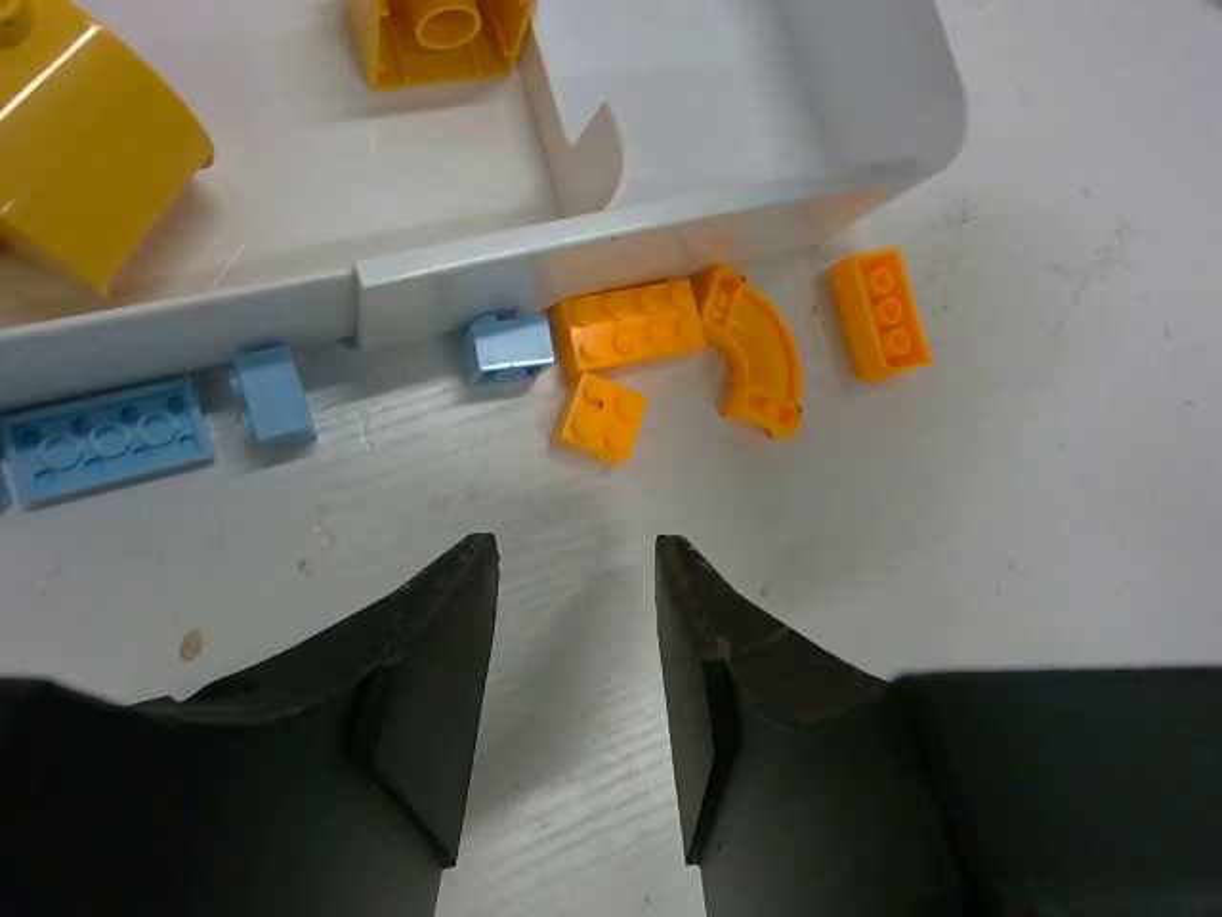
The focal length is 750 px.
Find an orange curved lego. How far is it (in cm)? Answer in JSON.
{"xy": [745, 325], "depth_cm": 18.2}
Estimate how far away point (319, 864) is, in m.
0.064
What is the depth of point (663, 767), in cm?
17.0
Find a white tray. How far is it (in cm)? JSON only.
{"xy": [663, 138], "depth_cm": 18.3}
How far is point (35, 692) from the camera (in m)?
0.035
